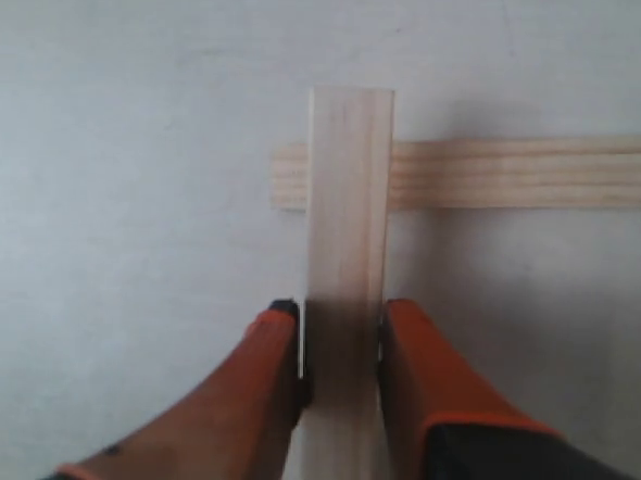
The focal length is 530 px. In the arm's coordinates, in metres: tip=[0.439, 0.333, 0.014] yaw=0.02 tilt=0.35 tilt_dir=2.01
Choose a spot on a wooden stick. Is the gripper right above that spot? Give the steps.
Wooden stick: at (350, 198)
Spot straight below the gripper: (343, 338)
Error right in the picture ~ 0.002 m
Error up in the picture ~ 0.032 m
Picture right, in the arm's axes = (cos(yaw), sin(yaw)) = (cos(0.02), sin(0.02)) = (1.000, 0.020)
Picture up, in the arm's axes = (-sin(yaw), cos(yaw)) = (-0.020, 1.000)
Move = error right * picture right + error up * picture up = 0.002 * (1.000, 0.020) + 0.032 * (-0.020, 1.000) = (0.001, 0.032) m
Target = tip + move = (0.439, 0.333) + (0.001, 0.032) = (0.440, 0.365) m
Length of the move = sqrt(0.001**2 + 0.032**2) = 0.032 m
Lined up (within 0.02 m)? 0.032 >= 0.02, so no
